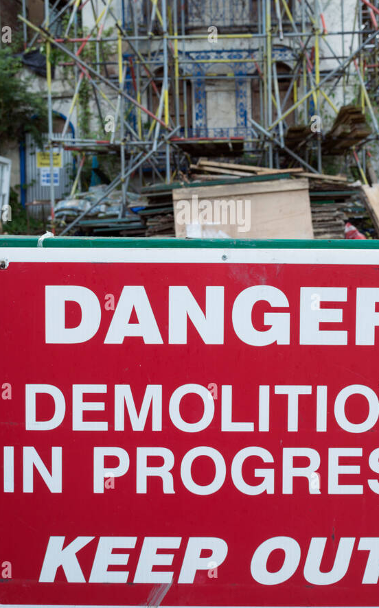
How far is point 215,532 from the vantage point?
1906 millimetres

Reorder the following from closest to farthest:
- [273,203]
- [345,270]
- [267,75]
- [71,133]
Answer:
[345,270]
[273,203]
[267,75]
[71,133]

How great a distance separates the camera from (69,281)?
1877 mm

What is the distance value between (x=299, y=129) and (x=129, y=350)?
11066 millimetres

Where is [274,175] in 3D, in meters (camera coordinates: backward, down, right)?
(-10.16, -1.90, 1.25)

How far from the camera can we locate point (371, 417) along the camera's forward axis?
6.08 feet

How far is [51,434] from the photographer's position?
190 centimetres

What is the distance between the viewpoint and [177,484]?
6.21 ft

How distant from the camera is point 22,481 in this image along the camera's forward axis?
1.93 m

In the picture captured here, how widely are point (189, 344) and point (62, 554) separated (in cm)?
66

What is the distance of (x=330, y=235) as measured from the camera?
11.0 meters

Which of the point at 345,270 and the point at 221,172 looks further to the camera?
the point at 221,172

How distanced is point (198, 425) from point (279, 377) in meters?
0.25

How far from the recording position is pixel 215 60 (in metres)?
15.3

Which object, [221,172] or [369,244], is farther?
[221,172]

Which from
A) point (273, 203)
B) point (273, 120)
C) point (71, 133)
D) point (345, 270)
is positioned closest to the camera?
point (345, 270)

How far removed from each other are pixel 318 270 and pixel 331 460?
19.7 inches

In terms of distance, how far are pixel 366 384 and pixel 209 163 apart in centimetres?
968

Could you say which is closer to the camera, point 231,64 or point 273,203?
point 273,203

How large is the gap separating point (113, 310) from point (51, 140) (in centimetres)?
1194

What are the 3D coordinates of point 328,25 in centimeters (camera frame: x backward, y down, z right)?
(-1706, -705, 352)

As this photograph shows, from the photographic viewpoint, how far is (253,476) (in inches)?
74.1

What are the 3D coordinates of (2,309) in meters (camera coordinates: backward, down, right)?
(-1.90, 0.01, -0.50)
